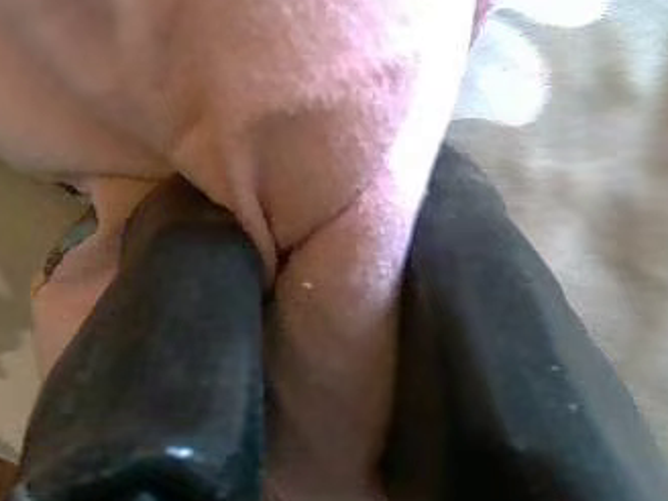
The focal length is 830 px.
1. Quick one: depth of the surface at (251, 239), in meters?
0.072 m.
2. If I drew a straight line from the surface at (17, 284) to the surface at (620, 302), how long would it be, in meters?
Estimated: 0.082 m.
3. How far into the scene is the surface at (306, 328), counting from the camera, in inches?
Approximately 2.8 in.
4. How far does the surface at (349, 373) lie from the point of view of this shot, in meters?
I'd say 0.073 m.
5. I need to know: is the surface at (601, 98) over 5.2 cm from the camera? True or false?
true
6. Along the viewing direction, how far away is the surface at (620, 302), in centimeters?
Approximately 10.6 cm.
